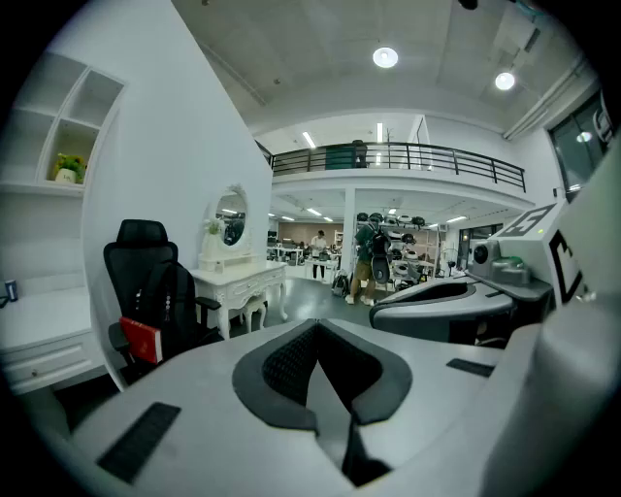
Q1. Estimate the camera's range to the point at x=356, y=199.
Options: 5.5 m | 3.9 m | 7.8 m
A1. 3.9 m

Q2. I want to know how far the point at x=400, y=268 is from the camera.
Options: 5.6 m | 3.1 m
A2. 3.1 m

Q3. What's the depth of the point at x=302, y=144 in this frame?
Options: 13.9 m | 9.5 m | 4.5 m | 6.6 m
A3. 4.5 m

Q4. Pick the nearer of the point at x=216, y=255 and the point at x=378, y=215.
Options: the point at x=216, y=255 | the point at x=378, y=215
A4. the point at x=216, y=255

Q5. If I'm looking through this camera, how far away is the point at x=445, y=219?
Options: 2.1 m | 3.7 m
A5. 3.7 m

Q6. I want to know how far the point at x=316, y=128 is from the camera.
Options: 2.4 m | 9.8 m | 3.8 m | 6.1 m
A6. 3.8 m

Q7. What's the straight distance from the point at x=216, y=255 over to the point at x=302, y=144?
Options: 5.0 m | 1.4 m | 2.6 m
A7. 5.0 m

